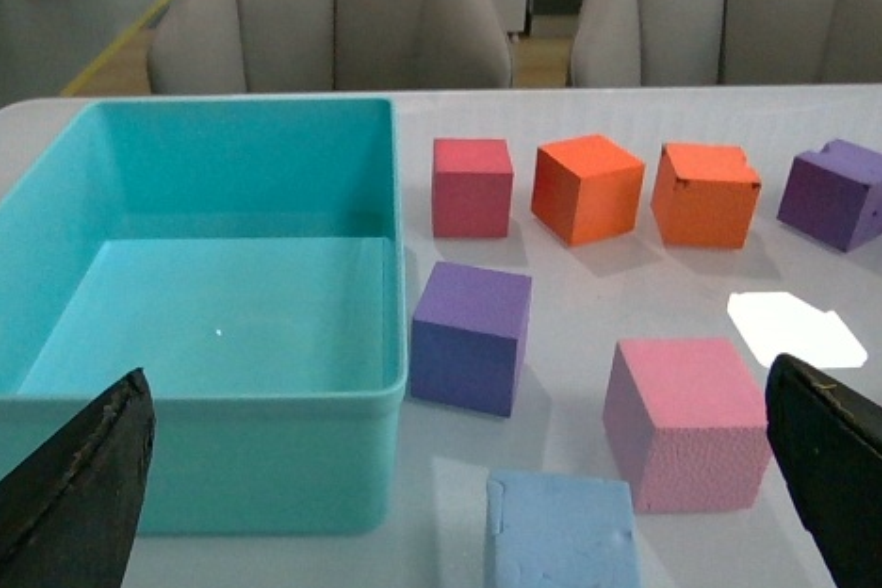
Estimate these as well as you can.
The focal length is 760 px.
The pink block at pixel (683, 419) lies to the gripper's right.
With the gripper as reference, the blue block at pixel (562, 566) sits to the right.
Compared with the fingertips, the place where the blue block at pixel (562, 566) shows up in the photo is lower.
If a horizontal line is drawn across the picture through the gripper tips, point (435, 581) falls below it.
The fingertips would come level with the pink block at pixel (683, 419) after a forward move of 171 millimetres.
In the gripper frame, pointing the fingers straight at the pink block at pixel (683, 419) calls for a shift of 135 millimetres to the right and 188 millimetres down.
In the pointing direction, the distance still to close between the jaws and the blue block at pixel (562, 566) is 99 millimetres.
